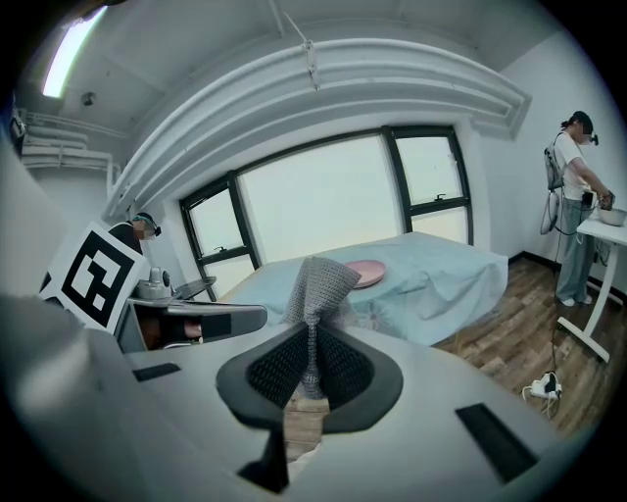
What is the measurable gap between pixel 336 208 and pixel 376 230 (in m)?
0.472

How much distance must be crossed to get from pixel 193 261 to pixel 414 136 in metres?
3.086

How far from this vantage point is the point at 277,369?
67mm

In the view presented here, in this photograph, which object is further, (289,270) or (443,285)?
(289,270)

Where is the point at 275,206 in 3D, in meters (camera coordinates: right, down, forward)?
(-0.406, -0.466, 1.545)

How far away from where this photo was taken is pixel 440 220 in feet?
4.102

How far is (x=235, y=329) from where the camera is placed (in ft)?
0.423

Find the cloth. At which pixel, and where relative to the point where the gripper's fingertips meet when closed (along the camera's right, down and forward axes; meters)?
[318,284], offset (0.011, -0.027, -0.003)

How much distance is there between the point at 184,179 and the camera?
1.247 m

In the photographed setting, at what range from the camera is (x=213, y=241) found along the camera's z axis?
177.5 centimetres

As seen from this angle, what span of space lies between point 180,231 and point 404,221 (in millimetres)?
2710

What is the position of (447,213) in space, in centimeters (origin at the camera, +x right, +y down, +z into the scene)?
(141.9, -38.0, 121.8)

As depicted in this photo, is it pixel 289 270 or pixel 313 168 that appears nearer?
pixel 289 270

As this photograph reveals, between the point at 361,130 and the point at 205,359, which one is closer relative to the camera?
the point at 205,359

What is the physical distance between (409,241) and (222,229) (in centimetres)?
198.1

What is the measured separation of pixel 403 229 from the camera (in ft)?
4.420

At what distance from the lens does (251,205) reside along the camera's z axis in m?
1.587

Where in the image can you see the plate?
[364,273]

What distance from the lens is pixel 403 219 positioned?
1.300m
